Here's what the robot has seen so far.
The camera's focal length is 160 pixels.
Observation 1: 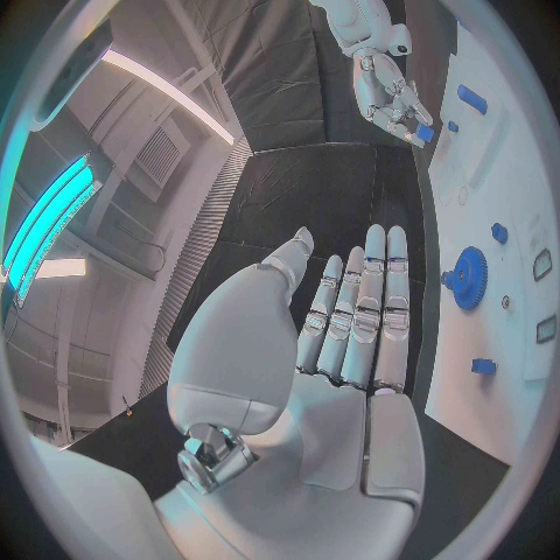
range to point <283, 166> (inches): 43.2
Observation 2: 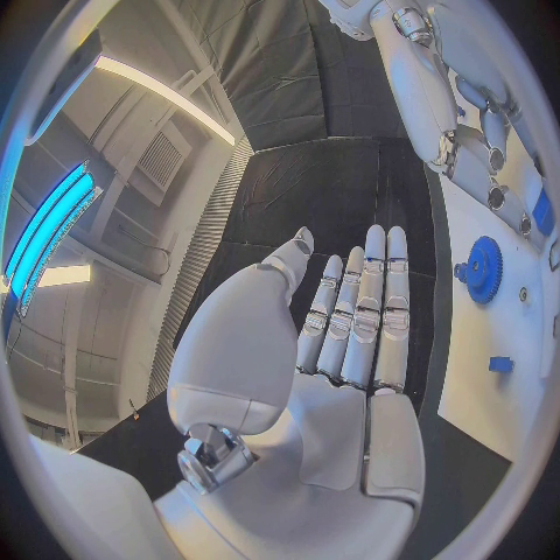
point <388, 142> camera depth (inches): 31.8
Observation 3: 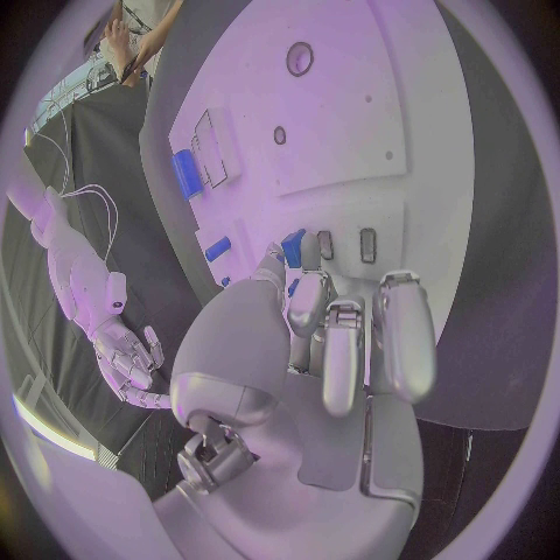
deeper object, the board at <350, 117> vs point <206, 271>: point <206, 271>
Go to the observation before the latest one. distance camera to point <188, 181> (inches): 68.3
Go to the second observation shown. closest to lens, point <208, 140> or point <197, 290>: point <197, 290>
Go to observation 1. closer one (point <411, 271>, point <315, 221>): point <411, 271>
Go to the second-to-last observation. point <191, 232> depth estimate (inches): 57.2
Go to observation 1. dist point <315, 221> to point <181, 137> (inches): 86.8
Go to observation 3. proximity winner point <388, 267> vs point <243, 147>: point <388, 267>
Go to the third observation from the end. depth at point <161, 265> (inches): 54.6
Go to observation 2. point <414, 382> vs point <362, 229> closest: point <414, 382>
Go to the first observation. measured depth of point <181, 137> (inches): 62.9
